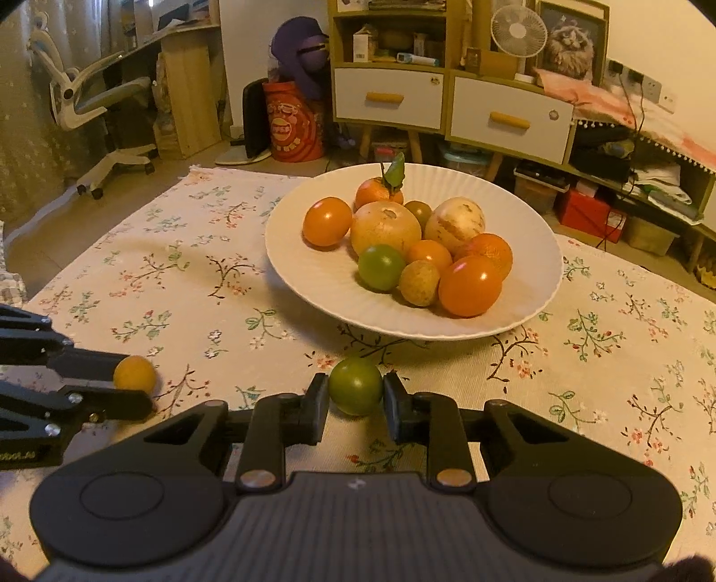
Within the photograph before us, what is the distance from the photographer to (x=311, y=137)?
1.199 metres

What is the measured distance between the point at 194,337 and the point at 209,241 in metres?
0.093

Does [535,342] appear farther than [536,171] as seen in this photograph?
No

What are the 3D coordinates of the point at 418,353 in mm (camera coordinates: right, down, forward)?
(36, 28, 190)

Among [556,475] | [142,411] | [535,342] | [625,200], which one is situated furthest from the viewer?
[625,200]

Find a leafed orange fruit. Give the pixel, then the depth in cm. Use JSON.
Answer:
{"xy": [379, 191], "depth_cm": 24.8}

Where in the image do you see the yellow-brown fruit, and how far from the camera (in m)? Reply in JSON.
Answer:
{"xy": [134, 374], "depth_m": 0.150}

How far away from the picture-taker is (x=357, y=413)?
14.2 centimetres

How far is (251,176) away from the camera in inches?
15.40

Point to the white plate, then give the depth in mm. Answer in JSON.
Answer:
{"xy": [304, 268], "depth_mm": 205}

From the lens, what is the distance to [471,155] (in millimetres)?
978

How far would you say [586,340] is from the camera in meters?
0.189

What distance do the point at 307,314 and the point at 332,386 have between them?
0.278ft

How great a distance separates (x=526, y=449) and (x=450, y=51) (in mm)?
1047

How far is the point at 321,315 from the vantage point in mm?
219

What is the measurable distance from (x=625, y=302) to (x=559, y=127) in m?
0.798

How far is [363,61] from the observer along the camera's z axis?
86.3 centimetres

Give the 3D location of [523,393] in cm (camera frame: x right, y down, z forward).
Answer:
(9.5, 5.0, 16.6)

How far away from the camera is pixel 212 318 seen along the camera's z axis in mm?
219

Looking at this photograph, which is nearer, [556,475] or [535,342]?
[556,475]
